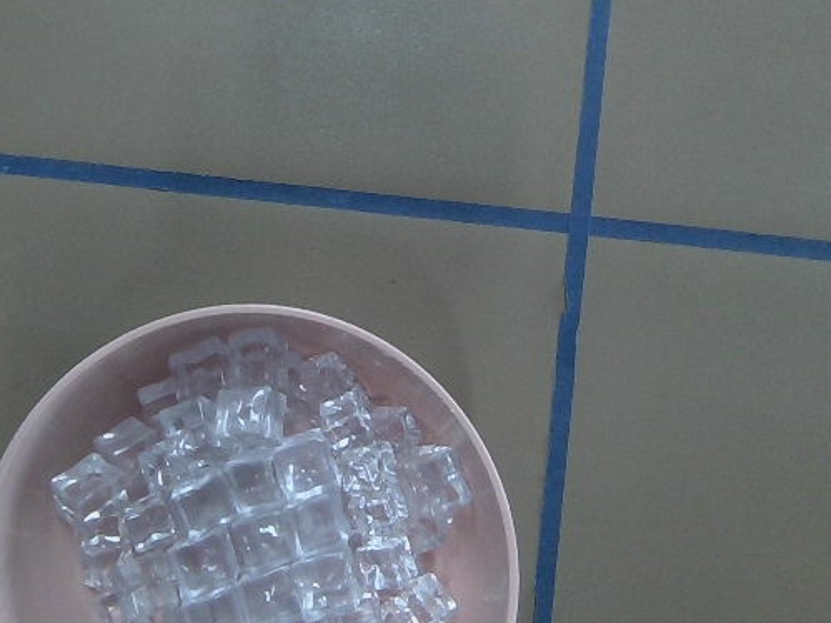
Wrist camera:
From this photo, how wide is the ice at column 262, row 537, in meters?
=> 0.026 m
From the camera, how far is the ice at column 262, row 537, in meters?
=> 0.323 m
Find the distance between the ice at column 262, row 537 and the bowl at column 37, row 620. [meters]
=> 0.097 m
